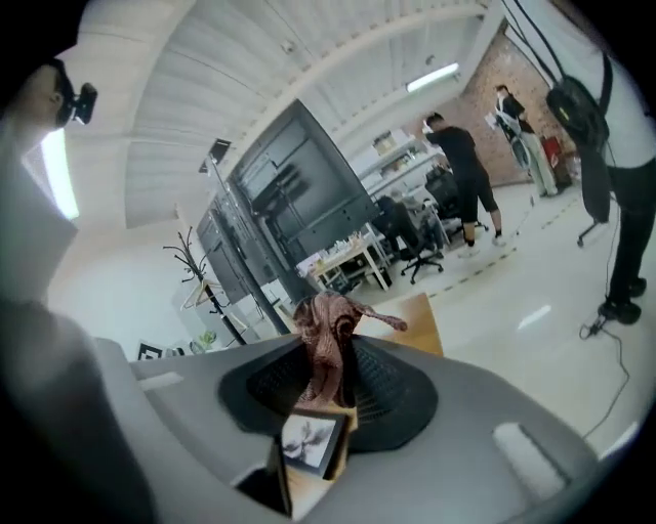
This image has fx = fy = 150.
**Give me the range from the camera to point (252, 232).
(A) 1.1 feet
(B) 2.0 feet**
B

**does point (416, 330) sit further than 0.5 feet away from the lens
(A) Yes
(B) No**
A

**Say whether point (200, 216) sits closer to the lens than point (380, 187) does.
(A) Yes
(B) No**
A

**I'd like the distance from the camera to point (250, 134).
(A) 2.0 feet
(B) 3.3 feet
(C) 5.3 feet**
C

